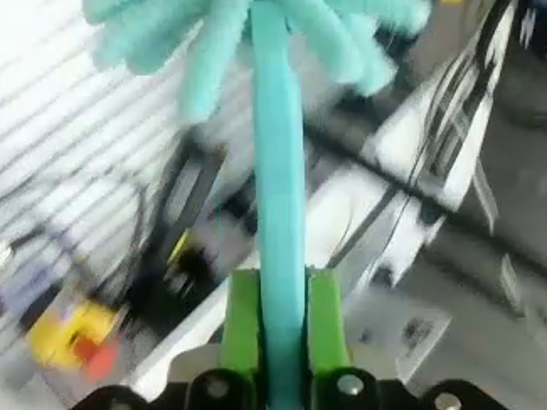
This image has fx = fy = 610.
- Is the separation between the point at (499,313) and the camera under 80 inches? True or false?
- false
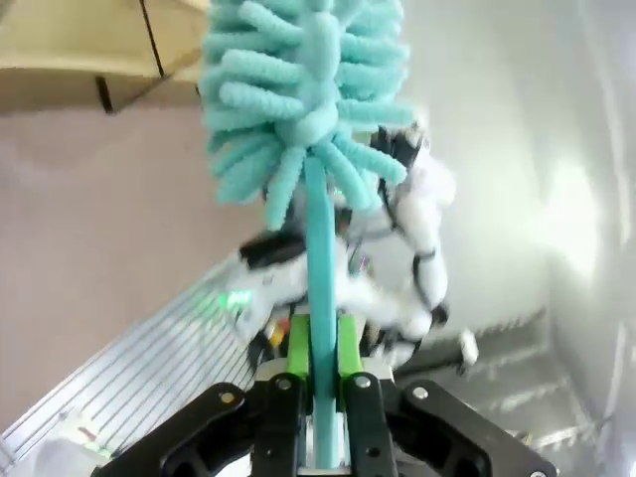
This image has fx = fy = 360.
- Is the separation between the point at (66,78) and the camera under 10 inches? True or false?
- false
